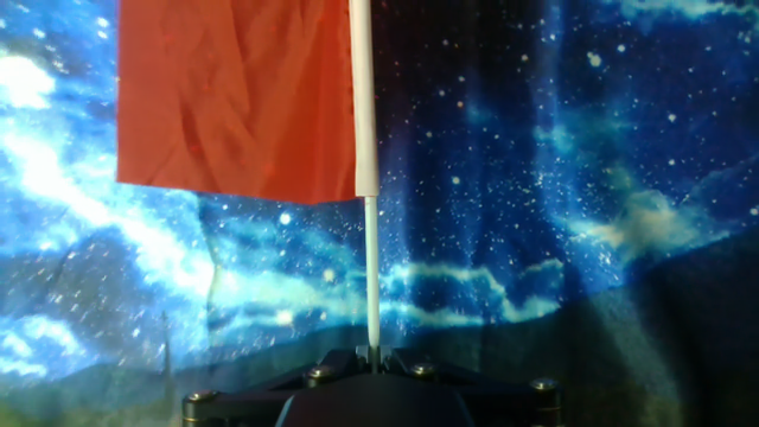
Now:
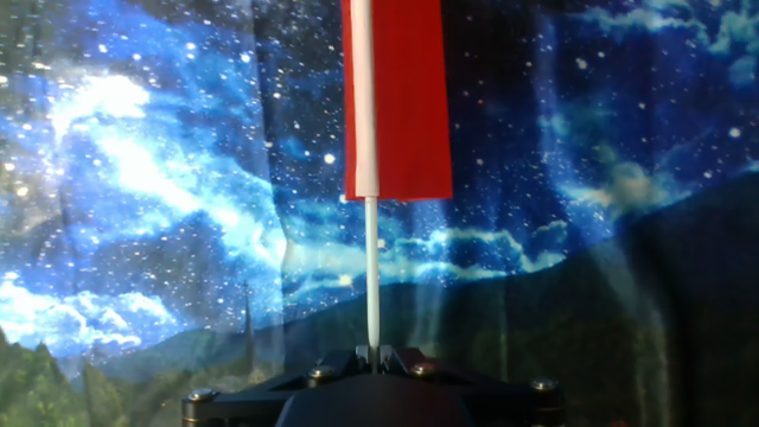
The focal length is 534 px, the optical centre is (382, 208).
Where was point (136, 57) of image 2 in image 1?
[40, 34]
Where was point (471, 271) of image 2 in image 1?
[439, 316]
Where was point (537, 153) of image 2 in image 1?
[531, 174]
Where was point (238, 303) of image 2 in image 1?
[155, 338]
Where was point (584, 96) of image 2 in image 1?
[595, 103]
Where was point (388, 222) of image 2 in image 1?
[338, 250]
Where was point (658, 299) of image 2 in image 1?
[677, 367]
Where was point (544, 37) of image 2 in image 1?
[547, 23]
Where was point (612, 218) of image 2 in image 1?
[622, 262]
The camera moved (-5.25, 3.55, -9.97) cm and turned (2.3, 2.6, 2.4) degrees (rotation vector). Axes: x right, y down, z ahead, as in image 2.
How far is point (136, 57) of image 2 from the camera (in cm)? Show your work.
Match in image 1: (40, 34)
Lens distortion: small
Without the rotation = (40, 34) rotated by (-2.3, -2.6, -2.4) degrees = (2, 68)
Parallax in x = 2 - 136 = -134 px
Pixels from centre = 2 - 382 = -380 px
Depth = (focal length × move right - pixels from centre × move ahead) / parallax = (534 × (-5.25) - (-380) × (-9.97)) / (-134) = (-2803.5 - 3788.6) / (-134) = -6592.1 / (-134) = 49.2 cm
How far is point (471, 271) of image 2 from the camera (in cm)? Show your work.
Match in image 1: (439, 316)
Lens distortion: small
Without the rotation = (439, 316) rotated by (-2.3, -2.6, -2.4) degrees = (420, 336)
Parallax in y = 336 - 271 = 65 px
Pixels from centre = 336 - 208 = 128 px
Depth = (focal length × move down - pixels from centre × move ahead) / parallax = (534 × 3.55 - 128 × (-9.97)) / 65 = (1895.7 - (-1276.16)) / 65 = 3171.86 / 65 = 48.8 cm
